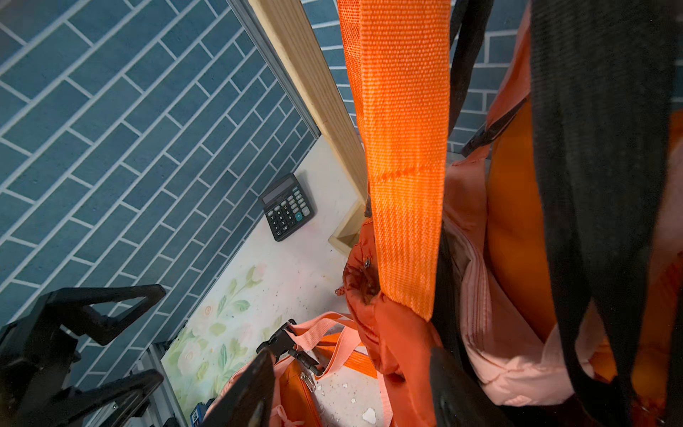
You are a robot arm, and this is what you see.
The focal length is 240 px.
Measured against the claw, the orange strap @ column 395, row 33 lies right.
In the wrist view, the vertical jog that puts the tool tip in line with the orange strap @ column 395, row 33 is 0.105 m up.
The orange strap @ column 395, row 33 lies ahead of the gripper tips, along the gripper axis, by 0.039 m.
